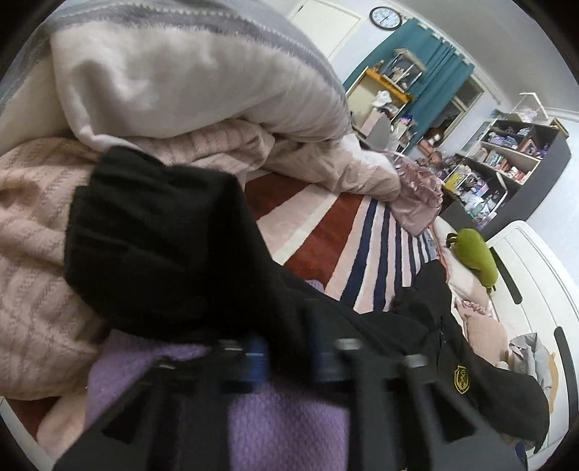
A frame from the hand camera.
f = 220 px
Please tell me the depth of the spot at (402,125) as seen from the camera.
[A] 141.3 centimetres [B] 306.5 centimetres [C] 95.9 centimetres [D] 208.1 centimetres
[D] 208.1 centimetres
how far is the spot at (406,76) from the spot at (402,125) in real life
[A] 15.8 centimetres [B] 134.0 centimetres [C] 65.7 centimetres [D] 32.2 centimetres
[C] 65.7 centimetres
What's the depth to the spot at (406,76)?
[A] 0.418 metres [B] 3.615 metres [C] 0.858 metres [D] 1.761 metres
[D] 1.761 metres
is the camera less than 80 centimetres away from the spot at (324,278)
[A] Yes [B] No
[A] Yes
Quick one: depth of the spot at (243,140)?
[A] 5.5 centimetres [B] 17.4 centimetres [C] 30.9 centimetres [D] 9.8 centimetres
[B] 17.4 centimetres
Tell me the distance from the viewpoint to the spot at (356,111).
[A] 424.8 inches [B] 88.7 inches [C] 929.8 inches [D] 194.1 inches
[B] 88.7 inches
